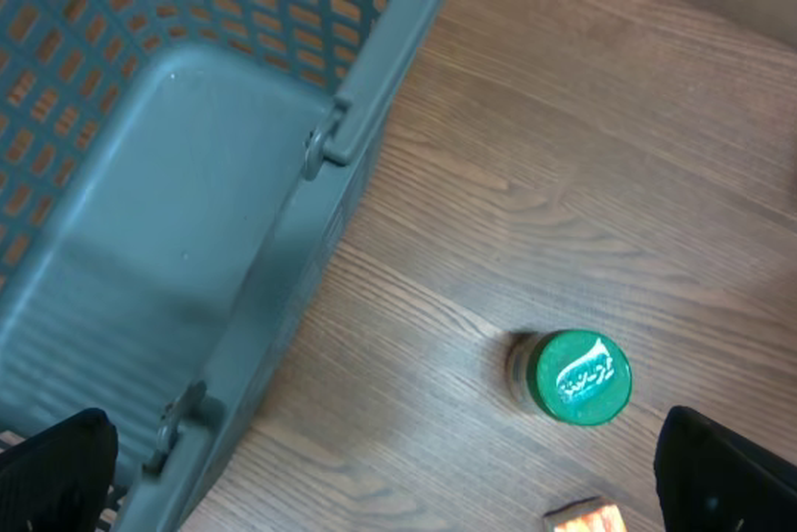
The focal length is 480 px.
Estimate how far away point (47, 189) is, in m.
0.403
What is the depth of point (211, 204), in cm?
43.1
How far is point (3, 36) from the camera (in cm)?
30.8
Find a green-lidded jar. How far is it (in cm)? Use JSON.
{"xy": [567, 364], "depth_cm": 32.6}
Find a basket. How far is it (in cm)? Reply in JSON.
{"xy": [140, 138], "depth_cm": 44.4}
